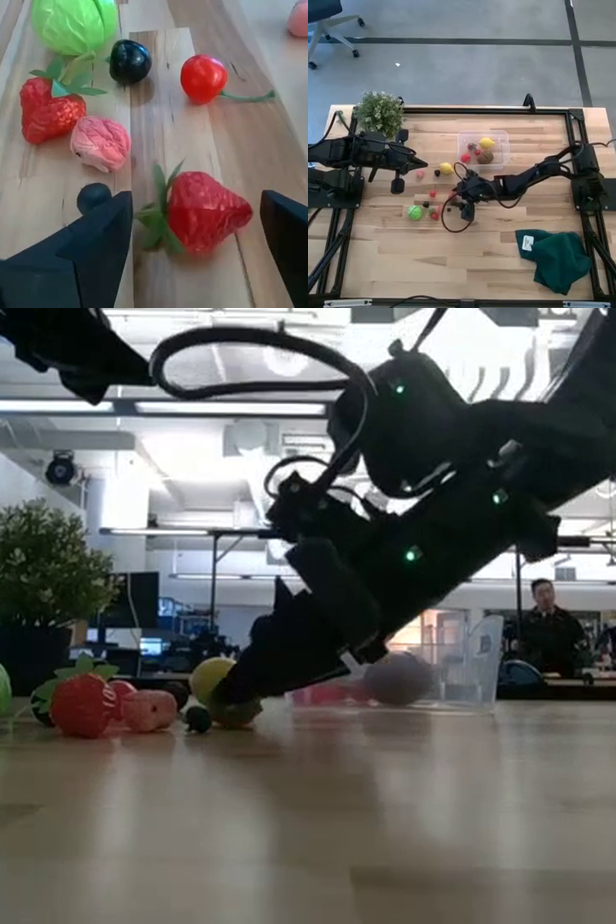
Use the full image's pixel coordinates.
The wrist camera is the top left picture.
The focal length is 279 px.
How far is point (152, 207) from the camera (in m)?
0.126
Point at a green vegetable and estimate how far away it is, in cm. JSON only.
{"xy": [73, 24], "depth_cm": 15.9}
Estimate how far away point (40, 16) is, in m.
0.159
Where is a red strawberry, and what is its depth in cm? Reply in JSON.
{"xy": [207, 212], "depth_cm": 10.0}
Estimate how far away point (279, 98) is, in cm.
16.0
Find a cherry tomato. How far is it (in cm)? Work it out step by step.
Pixel: (203, 77)
Edge pixels: (183, 91), (222, 64)
Size in pixels = √((222 - 183)² + (91 - 64)²) = 47 px
Actual size ≈ 2.5 cm
Distance from the camera = focal length × actual size / size in pixels = 279 × 2.5 / 47 = 14.8 cm
